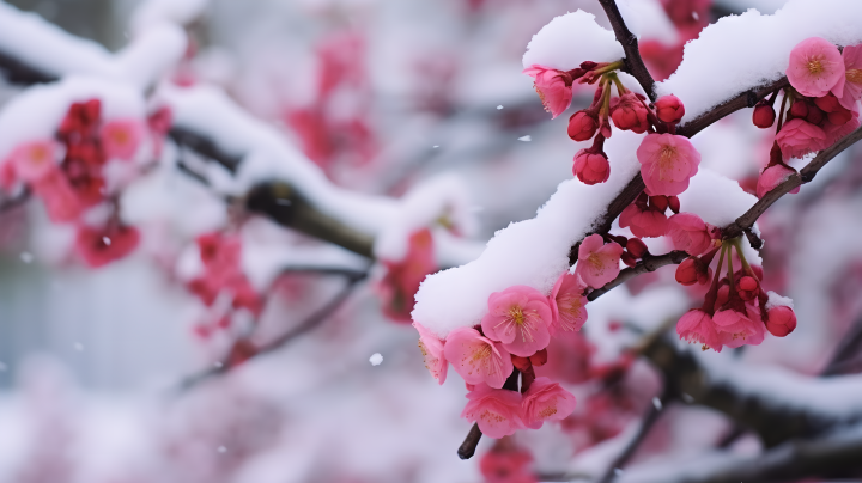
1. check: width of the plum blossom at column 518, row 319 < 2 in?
Yes.
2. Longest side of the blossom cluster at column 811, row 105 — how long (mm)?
61 mm.
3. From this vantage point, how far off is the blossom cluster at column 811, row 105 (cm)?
25.0 cm.
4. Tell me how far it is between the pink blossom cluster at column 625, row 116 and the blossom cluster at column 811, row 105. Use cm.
7.7 cm.
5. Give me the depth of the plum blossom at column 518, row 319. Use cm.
23.9 cm.
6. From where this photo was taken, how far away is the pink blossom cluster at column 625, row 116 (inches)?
8.9 in.
